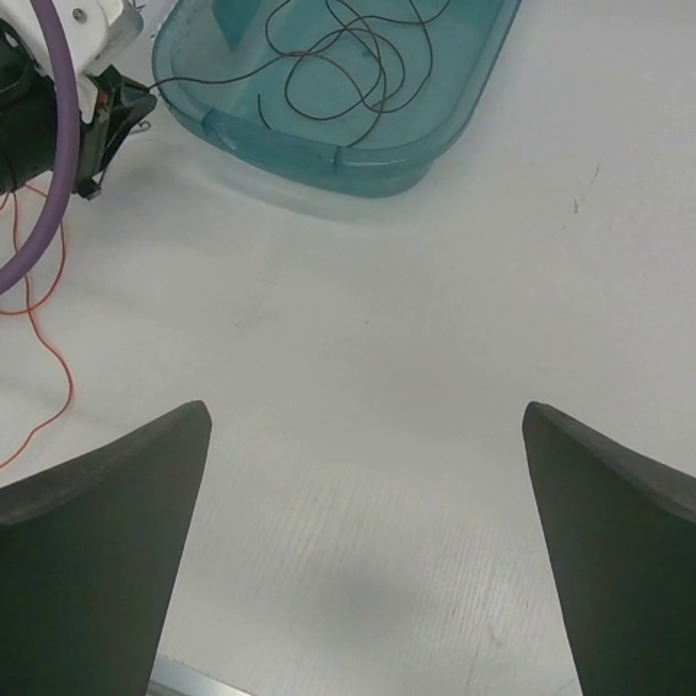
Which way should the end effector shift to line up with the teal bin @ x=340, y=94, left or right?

Left, judging by the image.

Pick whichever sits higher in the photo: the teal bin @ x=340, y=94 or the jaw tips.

The teal bin @ x=340, y=94 is higher in the photo.

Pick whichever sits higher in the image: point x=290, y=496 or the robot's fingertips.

The robot's fingertips are higher in the image.

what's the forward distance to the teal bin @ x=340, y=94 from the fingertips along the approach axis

42.4 cm ahead.

